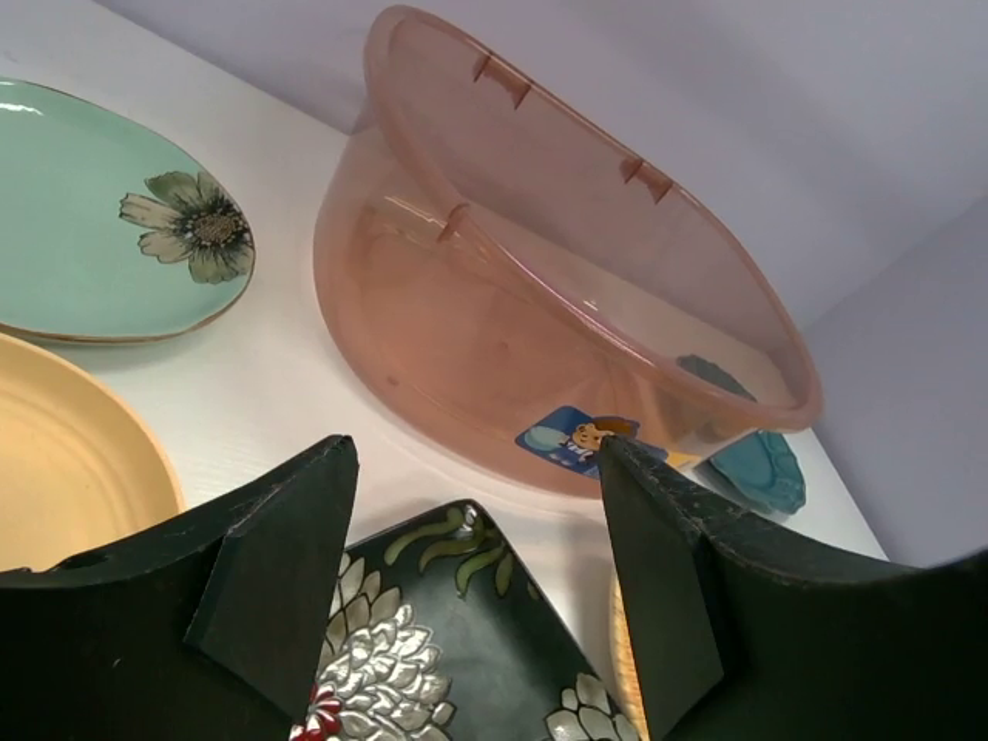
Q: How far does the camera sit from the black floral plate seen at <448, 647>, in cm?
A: 31.0
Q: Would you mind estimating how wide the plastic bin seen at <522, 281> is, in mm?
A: 305
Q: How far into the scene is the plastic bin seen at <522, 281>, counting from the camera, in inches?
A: 11.7
